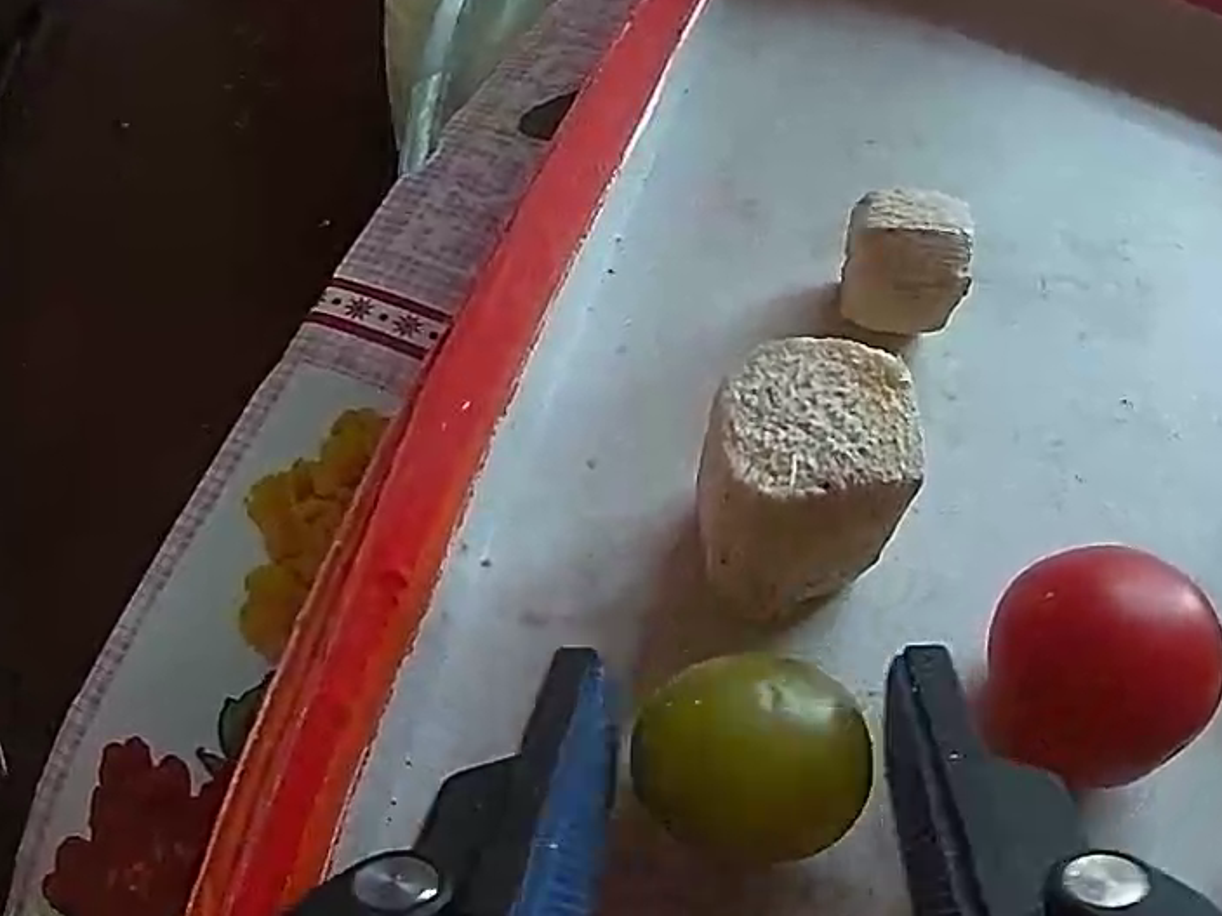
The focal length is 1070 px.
Prompt: Is the green fruit more than 10 millimetres in width? Write 1 for yes and 0 for no.
Response: 1

Prompt: What's the distance to the red-rimmed tray from the camera position? No need to be exact. Write numbers in words.
Response: two hundred thirty millimetres

Prompt: Quick one: depth of the green fruit? No need to be exact. Write numbers in words.
Response: one hundred nine millimetres

Prompt: Distance from the green fruit at column 757, row 763 to the red-rimmed tray at column 1181, row 152? No need to be exact. Write numbers in words.
Response: one hundred eighty-four millimetres

